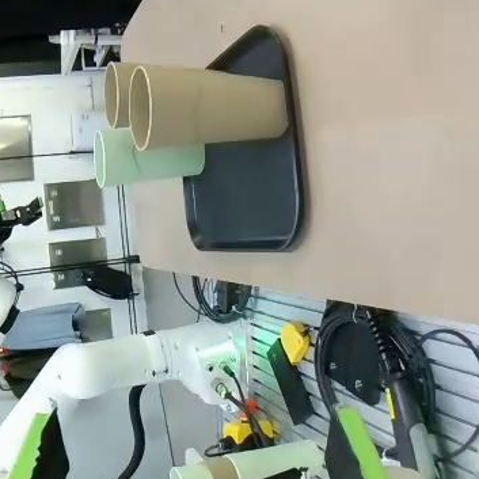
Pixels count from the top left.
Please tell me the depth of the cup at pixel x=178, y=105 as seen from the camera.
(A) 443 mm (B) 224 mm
A
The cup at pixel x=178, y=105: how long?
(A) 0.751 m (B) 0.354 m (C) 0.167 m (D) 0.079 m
C
